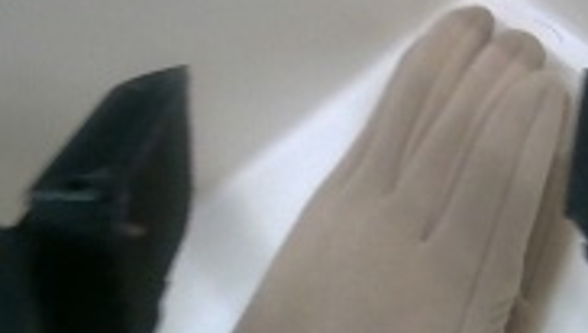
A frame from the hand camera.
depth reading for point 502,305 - 21.7 cm
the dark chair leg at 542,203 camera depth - Not in this picture
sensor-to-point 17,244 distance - 7.1 cm
